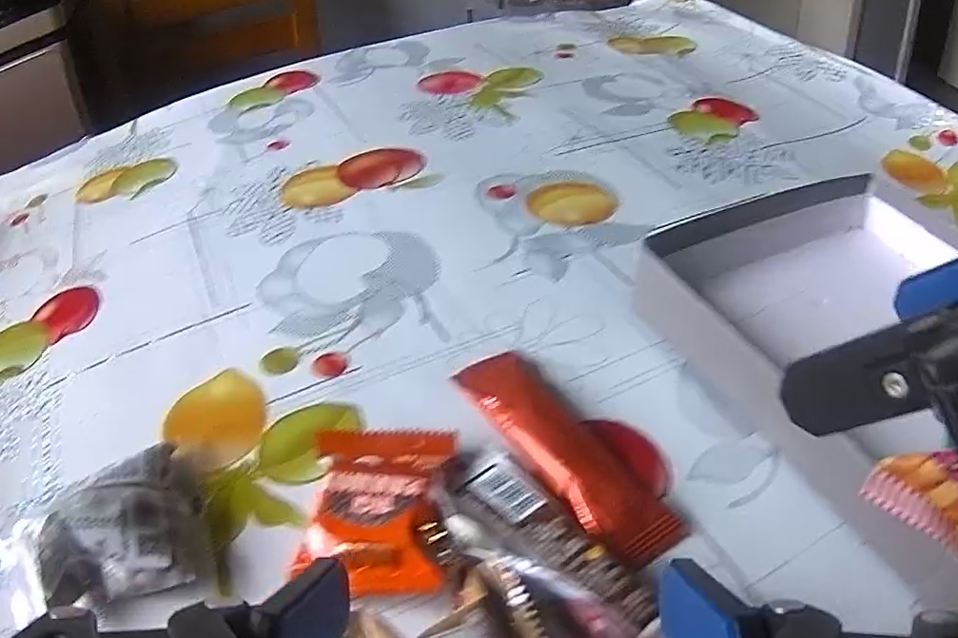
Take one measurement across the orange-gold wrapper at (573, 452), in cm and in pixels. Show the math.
Real size ≈ 2.9 cm
Edges: (542, 482), (592, 434)
Size in the image = √((592 − 542)² + (482 − 434)²) = 69 px
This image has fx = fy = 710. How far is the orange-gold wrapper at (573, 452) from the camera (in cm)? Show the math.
Depth = focal length × real size ÷ size in the image = 710 × 2.9 ÷ 69 = 29.8 cm
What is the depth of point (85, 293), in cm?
39.0
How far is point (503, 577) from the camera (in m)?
0.226
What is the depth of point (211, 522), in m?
0.274
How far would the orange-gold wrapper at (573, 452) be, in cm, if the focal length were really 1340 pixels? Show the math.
Depth = focal length × real size ÷ size in the image = 1340 × 2.9 ÷ 69 = 56.3 cm
